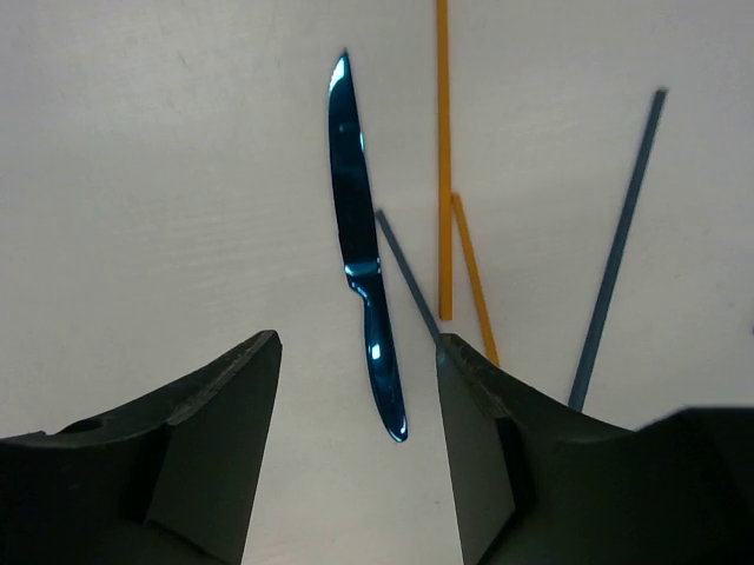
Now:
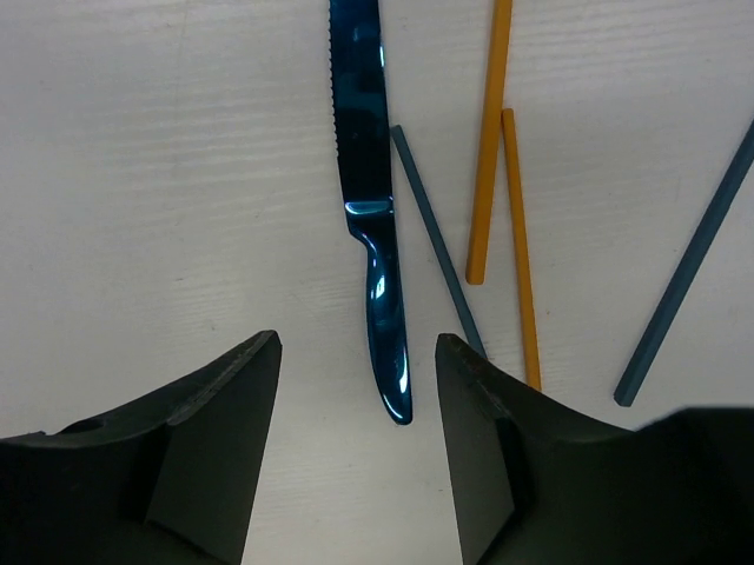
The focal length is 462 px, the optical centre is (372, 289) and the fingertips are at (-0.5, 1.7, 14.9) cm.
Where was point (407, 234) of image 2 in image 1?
[392, 289]
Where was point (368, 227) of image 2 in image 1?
[362, 282]
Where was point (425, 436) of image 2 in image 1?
[421, 451]
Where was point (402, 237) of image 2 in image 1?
[389, 291]
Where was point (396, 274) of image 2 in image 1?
[386, 318]
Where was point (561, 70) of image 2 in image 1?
[488, 166]
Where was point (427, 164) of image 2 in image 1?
[403, 236]
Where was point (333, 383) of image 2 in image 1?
[339, 410]
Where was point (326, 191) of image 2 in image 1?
[330, 259]
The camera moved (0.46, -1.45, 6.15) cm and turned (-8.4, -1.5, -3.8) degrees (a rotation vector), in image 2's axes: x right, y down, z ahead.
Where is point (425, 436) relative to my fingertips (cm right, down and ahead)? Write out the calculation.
Same point in image 1: (421, 451)
Lens distortion: small
With the camera's turn undone = (421, 451) rotated by (8.4, 1.5, 3.8) degrees = (423, 382)
Shift in y = 382 - 436 = -54 px
Pixels from centre = 382 - 289 = 93 px
Depth = (focal length × move down - pixels from centre × move ahead) / shift = (462 × (-1.45) - 93 × 6.15) / (-54) = (-669.9 - 571.95) / (-54) = -1241.85 / (-54) = 23.0 cm
Right of the camera = (x - centre x) × depth / focal length = (425 - 372) × 23.0 / 462 = 2.6 cm
Down from the camera = (y - centre y) × depth / focal length = (436 - 289) × 23.0 / 462 = 7.3 cm
From the fingertips = (right, down, depth) - fingertips = (2.6, 7.3, 23.0) - (-0.5, 1.7, 14.9) = (3.1, 5.6, 8.1) cm
If I closed now, would that point be between the fingertips? no
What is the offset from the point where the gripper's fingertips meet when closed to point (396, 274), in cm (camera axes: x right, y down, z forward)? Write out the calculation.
Same point in image 1: (386, 318)
Lens distortion: small
With the camera's turn undone = (386, 318) rotated by (8.4, 1.5, 3.8) degrees = (398, 251)
Shift in y = 251 - 274 = -23 px
Pixels from centre = 251 - 289 = -38 px
Depth = (focal length × move down - pixels from centre × move ahead) / shift = (462 × (-1.45) - (-38) × 6.15) / (-23) = (-669.9 - (-233.7)) / (-23) = -436.2 / (-23) = 19.0 cm
Right of the camera = (x - centre x) × depth / focal length = (396 - 372) × 19.0 / 462 = 1.0 cm
Down from the camera = (y - centre y) × depth / focal length = (274 - 289) × 19.0 / 462 = -0.6 cm
From the fingertips = (right, down, depth) - fingertips = (1.0, -0.6, 19.0) - (-0.5, 1.7, 14.9) = (1.5, -2.3, 4.1) cm
If I closed now, would that point be between the fingertips? no
